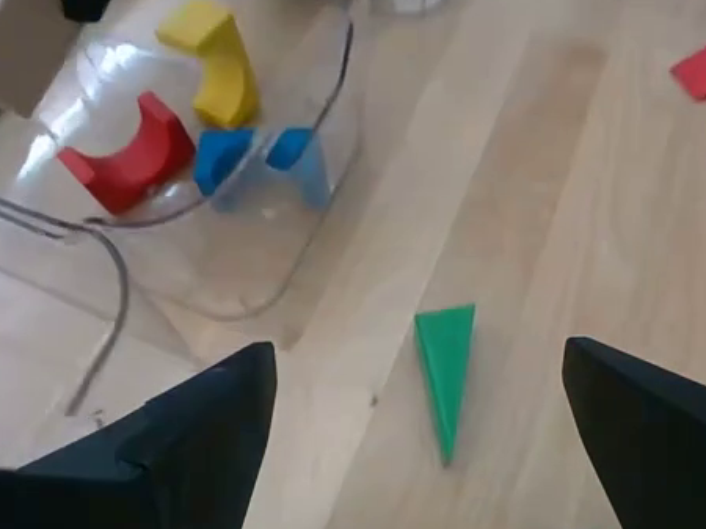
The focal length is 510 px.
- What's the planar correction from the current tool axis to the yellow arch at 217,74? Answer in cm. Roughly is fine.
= left by 10, up by 7
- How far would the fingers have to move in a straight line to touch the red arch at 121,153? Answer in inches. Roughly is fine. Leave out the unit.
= 10
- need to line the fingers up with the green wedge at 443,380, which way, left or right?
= right
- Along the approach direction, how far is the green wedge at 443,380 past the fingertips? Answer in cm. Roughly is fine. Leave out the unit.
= 8
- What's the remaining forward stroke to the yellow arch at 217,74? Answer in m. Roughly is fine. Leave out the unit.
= 0.21
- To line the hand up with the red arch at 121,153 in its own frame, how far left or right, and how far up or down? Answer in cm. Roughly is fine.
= left by 15, up by 3
